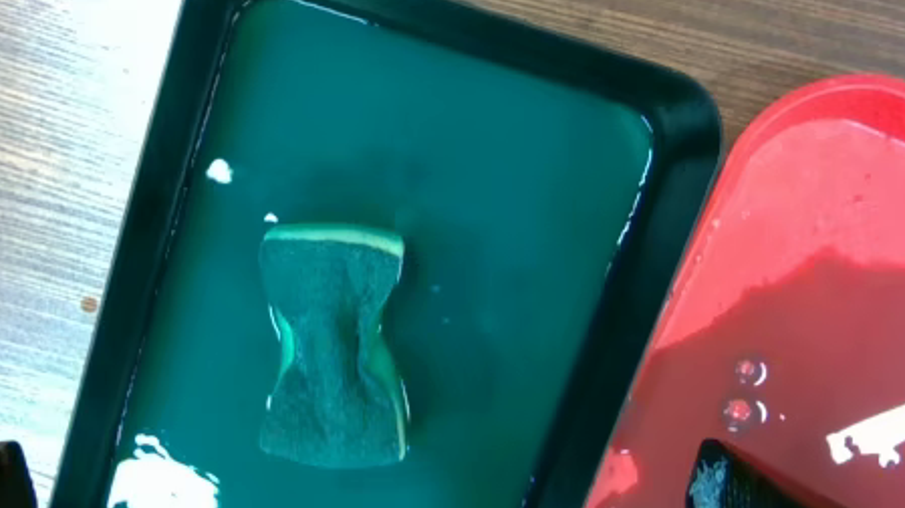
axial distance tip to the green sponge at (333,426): 11.8 cm
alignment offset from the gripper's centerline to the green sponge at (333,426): left 1.1 cm and down 9.4 cm
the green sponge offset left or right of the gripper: left 1.1 cm
